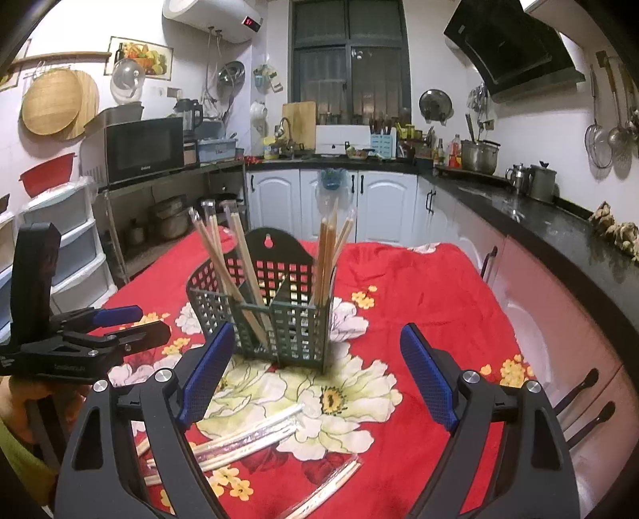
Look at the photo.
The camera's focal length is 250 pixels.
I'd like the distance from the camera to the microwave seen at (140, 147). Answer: The microwave seen at (140, 147) sits about 758 mm away.
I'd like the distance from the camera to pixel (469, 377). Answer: Pixel (469, 377) sits about 68 mm away.
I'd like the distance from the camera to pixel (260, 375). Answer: Pixel (260, 375) sits about 276 mm away.
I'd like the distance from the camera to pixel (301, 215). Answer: Pixel (301, 215) sits about 1801 mm away.
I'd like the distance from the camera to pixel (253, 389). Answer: Pixel (253, 389) sits about 257 mm away.
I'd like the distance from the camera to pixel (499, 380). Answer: Pixel (499, 380) sits about 220 mm away.
